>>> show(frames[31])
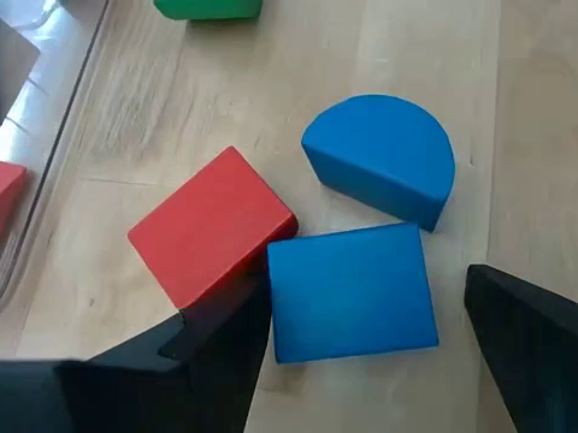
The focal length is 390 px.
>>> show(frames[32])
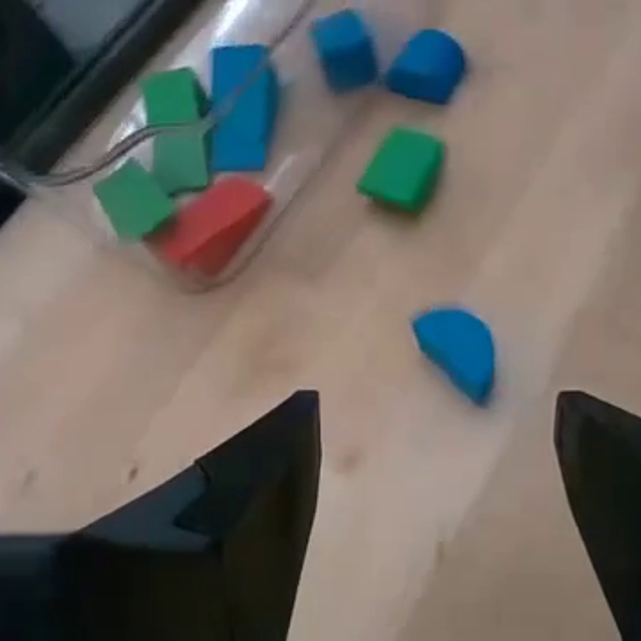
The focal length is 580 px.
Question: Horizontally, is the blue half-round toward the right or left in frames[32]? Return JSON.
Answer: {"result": "right"}

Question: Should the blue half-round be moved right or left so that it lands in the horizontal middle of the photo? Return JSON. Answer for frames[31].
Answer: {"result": "left"}

